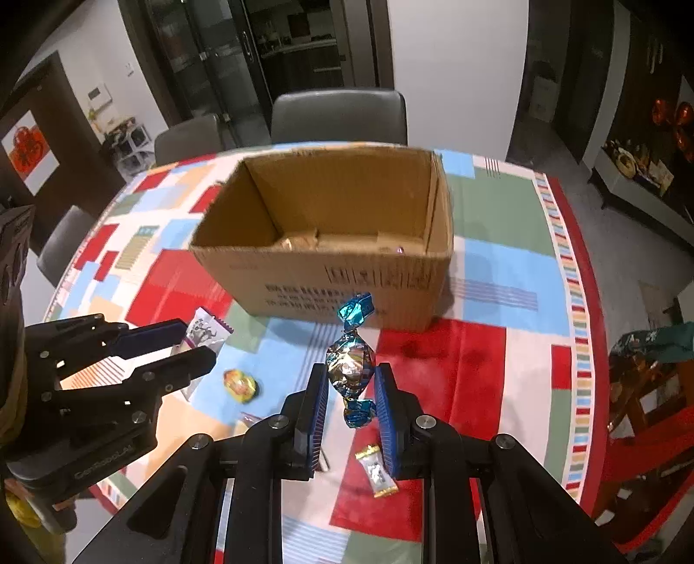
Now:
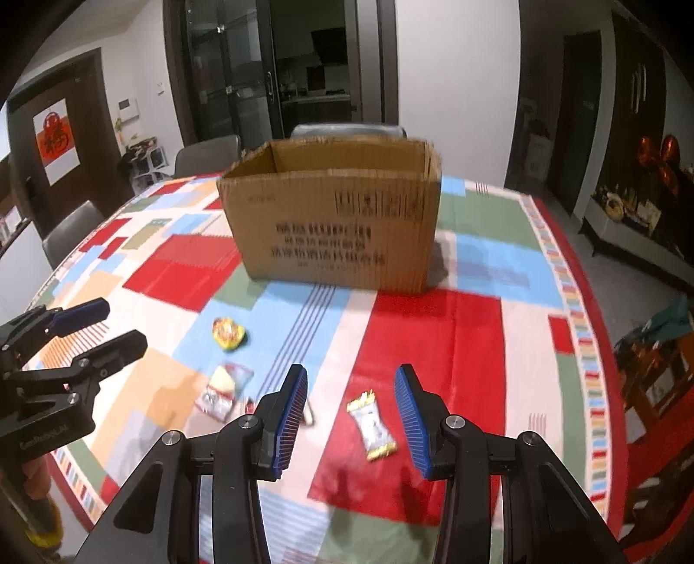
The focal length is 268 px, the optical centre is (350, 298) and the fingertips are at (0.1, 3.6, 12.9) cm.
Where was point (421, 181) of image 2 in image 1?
[427, 261]
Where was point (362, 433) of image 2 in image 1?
[369, 478]
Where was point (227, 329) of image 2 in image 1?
[238, 383]
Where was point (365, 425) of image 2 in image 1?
[371, 471]
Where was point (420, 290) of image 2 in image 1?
[425, 327]
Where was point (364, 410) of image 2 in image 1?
[370, 459]
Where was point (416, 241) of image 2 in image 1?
[419, 302]
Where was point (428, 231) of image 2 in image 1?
[435, 293]
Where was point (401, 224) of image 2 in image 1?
[404, 291]
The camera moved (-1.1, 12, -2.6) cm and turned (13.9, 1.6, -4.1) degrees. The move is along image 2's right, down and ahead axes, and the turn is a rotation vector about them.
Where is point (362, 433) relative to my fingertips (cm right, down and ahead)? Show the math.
Match in image 1: (369, 478)
Lens distortion: too large to triangulate
Depth ≈ 20.2 cm
Right of the camera ≈ 0.9 cm
Down from the camera ≈ 11.2 cm
Offset = (right, down, depth) − fingertips = (0.9, 11.2, 20.2) − (0.1, 3.6, 12.9) = (0.8, 7.6, 7.3) cm
If I closed now, would that point be between the fingertips? no
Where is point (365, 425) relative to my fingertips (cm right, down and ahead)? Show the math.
Match in image 1: (371, 471)
Lens distortion: too large to triangulate
Depth ≈ 20.6 cm
Right of the camera ≈ 1.2 cm
Down from the camera ≈ 10.6 cm
Offset = (right, down, depth) − fingertips = (1.2, 10.6, 20.6) − (0.1, 3.6, 12.9) = (1.1, 7.0, 7.7) cm
If I closed now, would that point be between the fingertips? no
